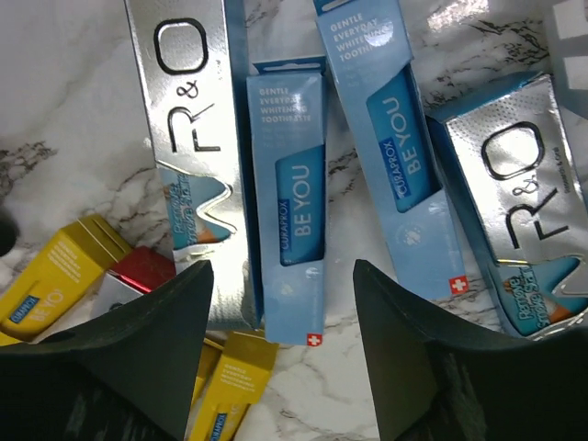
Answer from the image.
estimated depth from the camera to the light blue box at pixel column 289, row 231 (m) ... 0.21
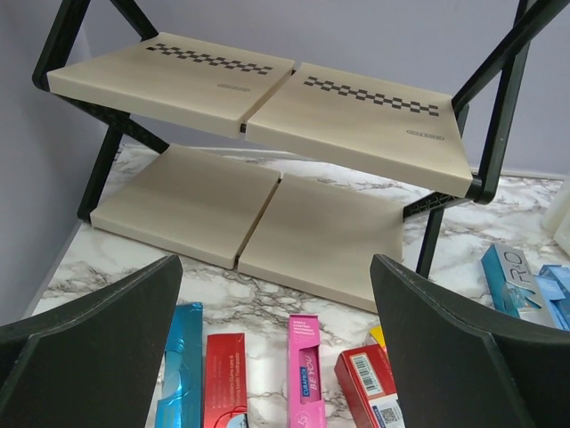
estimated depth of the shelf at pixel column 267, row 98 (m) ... 0.43
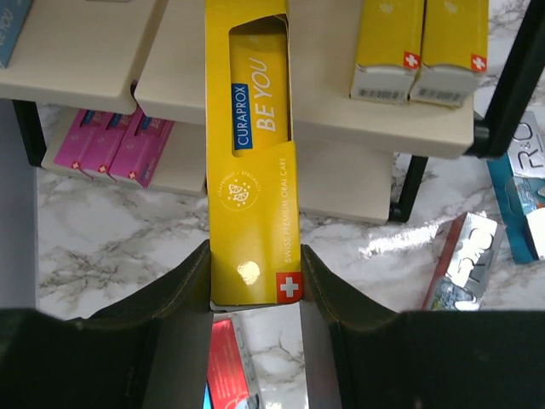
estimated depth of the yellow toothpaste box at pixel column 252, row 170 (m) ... 0.14
